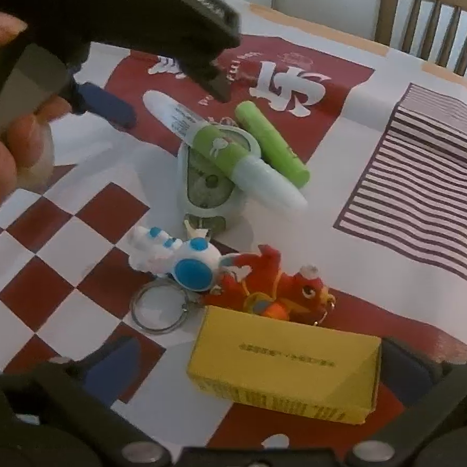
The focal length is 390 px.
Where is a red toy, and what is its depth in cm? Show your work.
Position in the image: (251, 282)
Edge pixels: (220, 271), (330, 293)
Span in pixels = √((330 − 220)² + (293 − 271)²) = 112 px
True span ≈ 5.1 cm
Depth = focal length × true span ÷ span in pixels = 390 × 5.1 ÷ 112 = 17.8 cm
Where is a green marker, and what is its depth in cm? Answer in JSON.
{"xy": [278, 151], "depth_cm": 24.2}
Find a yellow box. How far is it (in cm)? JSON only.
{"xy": [315, 372], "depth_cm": 13.9}
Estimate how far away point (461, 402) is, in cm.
6.9
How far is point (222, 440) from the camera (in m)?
0.152
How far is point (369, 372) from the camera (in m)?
0.137
